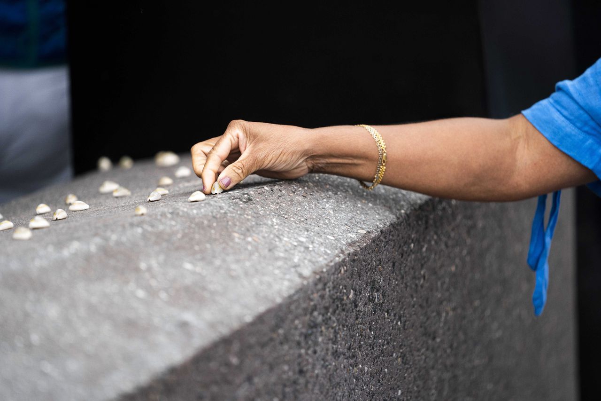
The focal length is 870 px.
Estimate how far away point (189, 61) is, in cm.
134.9
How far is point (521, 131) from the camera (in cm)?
99.5
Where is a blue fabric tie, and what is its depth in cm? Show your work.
Position in the image: (542, 248)
Endpoints: (536, 315), (545, 195)
Size in pixels = √((545 − 536)² + (315 − 195)²) = 120 px
Actual size ≈ 14.5 cm
Distance from the camera = focal length × actual size / size in pixels = 870 × 14.5 / 120 = 105.1 cm
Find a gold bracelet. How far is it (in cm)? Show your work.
Position in the image: (379, 159)
Endpoints: (374, 128), (375, 187)
Size in pixels = √((375 − 374)² + (187 − 128)²) = 59 px
Actual size ≈ 6.6 cm
Distance from the camera = focal length × actual size / size in pixels = 870 × 6.6 / 59 = 97.3 cm
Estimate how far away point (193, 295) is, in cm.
71.9
